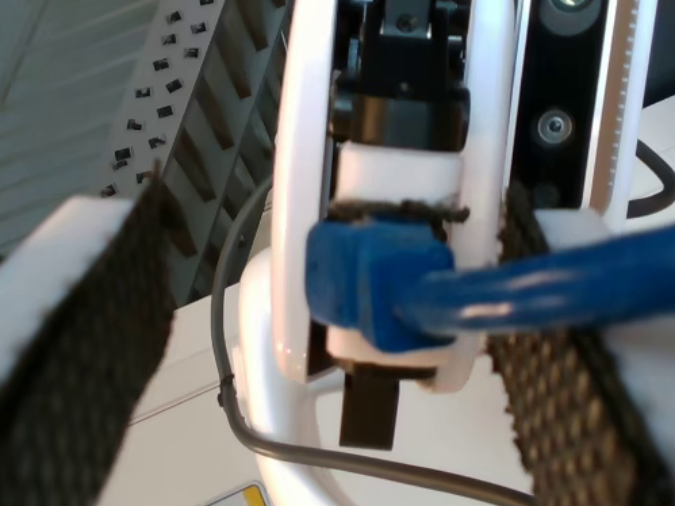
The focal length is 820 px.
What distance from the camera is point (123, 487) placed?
1.312m

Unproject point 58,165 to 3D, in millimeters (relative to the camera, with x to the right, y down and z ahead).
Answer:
(-1014, -319, 3021)

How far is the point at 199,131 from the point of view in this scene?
3.185 m

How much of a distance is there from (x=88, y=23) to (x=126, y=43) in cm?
15.2

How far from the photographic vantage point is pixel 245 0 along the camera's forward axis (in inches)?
130.10

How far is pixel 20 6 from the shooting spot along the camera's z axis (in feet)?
9.932

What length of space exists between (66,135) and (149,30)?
1.648 feet

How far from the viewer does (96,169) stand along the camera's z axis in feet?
9.855

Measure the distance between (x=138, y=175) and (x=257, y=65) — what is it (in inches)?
36.75

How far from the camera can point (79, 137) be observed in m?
3.058

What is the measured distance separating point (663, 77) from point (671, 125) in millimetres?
103

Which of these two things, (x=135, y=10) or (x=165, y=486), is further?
(x=135, y=10)

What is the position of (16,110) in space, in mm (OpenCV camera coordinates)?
(-1180, -527, 3058)

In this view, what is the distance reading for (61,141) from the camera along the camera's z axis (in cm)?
305.2

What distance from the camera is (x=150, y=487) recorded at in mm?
1305

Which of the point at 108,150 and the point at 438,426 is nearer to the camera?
the point at 438,426
